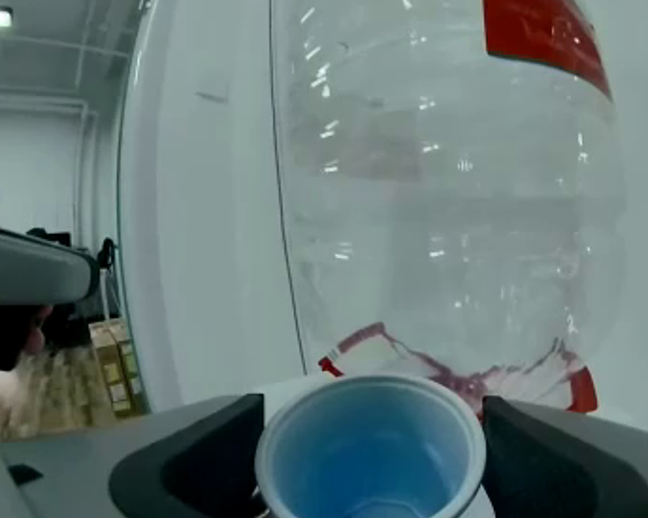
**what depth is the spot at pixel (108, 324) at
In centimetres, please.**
182.6 cm

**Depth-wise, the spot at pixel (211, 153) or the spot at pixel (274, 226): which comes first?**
The spot at pixel (274, 226)

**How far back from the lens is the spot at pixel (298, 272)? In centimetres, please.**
63.1 cm

